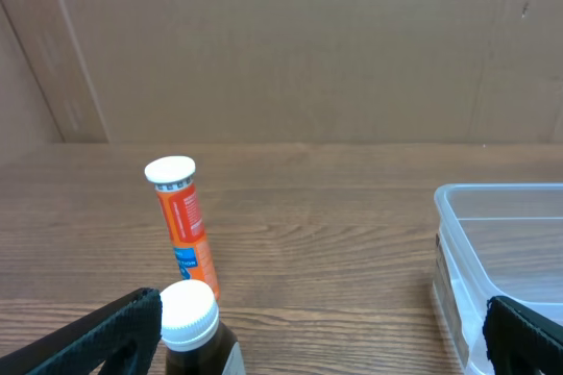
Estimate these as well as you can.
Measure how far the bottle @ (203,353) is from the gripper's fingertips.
Something like 10 cm.
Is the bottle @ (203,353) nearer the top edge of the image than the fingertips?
No.
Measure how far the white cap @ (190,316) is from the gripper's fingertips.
Something like 10 cm.
